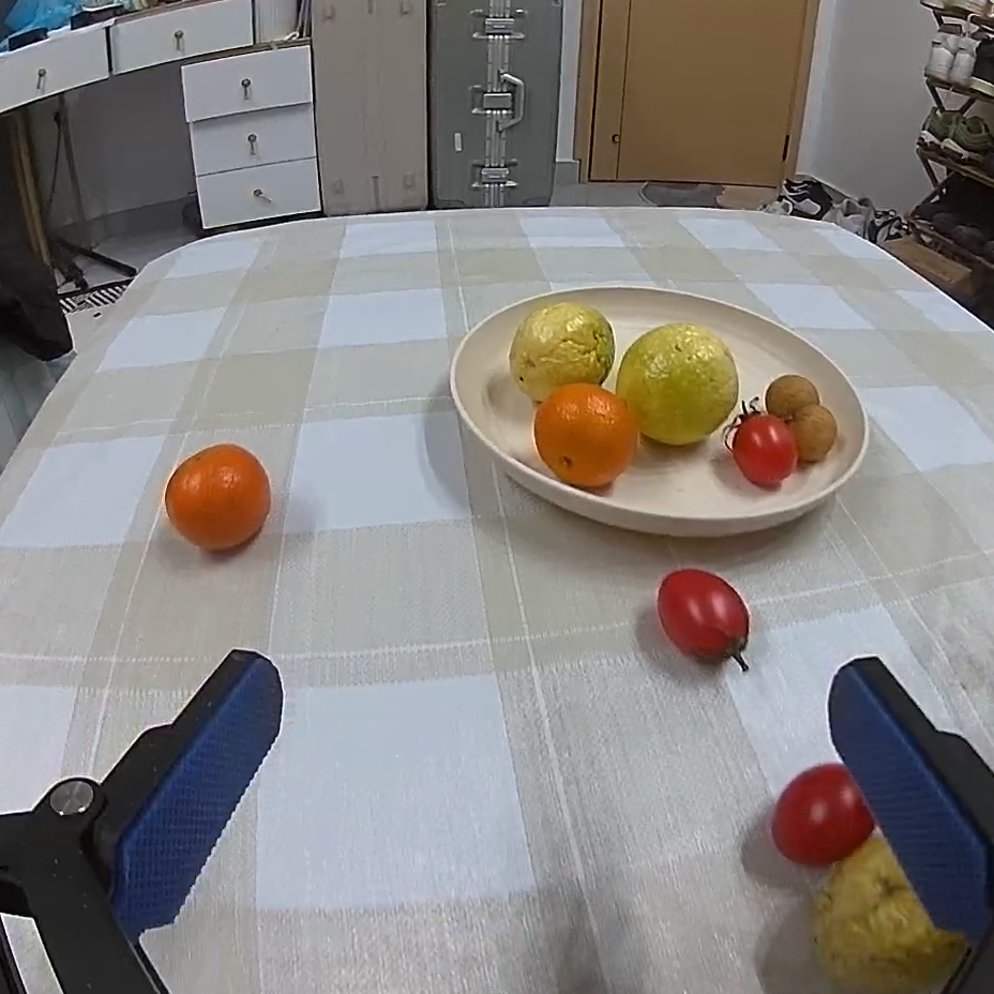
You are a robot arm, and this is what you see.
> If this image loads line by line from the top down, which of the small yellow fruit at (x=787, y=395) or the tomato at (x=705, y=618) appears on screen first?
the small yellow fruit
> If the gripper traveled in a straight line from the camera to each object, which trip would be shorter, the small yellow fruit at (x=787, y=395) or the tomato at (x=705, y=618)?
the tomato
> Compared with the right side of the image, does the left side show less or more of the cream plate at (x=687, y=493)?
less
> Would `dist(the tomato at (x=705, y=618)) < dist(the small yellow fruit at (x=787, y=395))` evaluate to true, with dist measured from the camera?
yes
